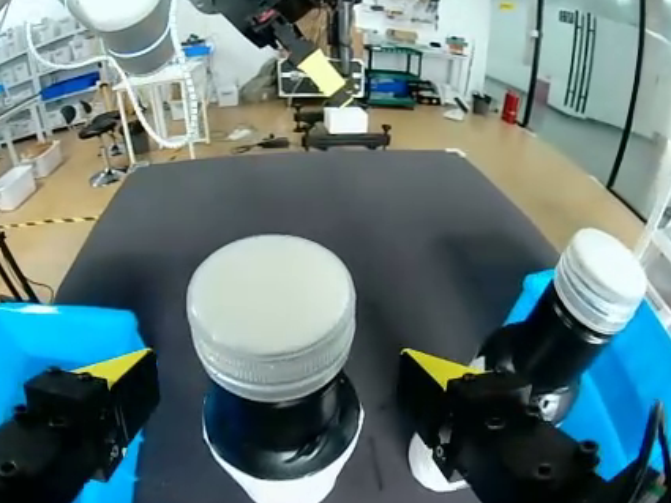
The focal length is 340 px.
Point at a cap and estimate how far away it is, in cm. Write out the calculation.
Location: (270, 297)
Edge pixels: (188, 318), (354, 318)
Size in pixels = 354 - 188 = 166 px
True size ≈ 3.6 cm
Depth = focal length × true size / size in pixels = 340 × 3.6 / 166 = 7.4 cm
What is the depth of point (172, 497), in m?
0.174
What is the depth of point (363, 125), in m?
2.295
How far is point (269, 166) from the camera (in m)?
0.574
